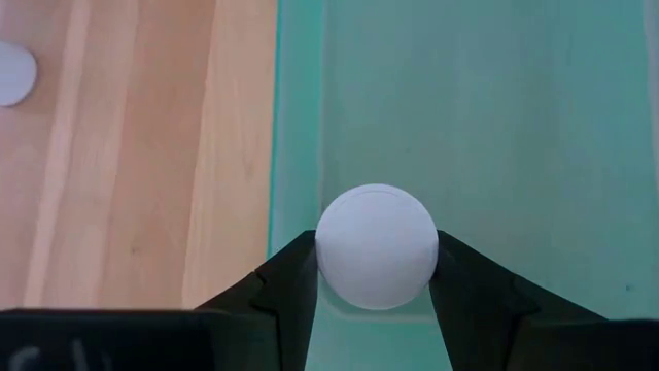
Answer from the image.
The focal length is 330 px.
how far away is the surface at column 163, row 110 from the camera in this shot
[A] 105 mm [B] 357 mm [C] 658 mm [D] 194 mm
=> D
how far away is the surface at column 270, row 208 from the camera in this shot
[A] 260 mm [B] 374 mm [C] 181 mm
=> C
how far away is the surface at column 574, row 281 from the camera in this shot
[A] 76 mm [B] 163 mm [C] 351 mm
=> B
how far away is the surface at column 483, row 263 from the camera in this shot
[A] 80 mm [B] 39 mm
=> A
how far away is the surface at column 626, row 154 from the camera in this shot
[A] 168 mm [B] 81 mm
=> A
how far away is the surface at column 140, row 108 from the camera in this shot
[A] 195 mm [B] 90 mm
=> A
